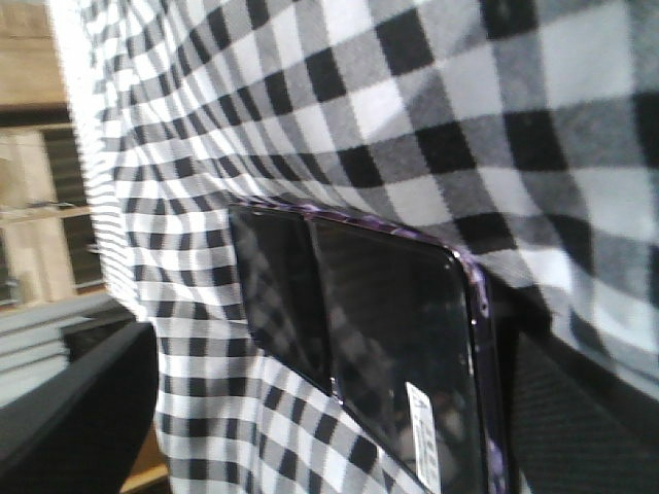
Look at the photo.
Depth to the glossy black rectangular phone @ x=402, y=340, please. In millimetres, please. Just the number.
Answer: 128
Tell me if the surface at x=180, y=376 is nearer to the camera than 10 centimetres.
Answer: no
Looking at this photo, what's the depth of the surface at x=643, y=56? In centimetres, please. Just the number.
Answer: 5.7
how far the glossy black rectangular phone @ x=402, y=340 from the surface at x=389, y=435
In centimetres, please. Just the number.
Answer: 3.4
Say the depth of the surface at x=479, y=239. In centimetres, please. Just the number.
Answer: 10.0
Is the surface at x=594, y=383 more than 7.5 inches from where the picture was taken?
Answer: no
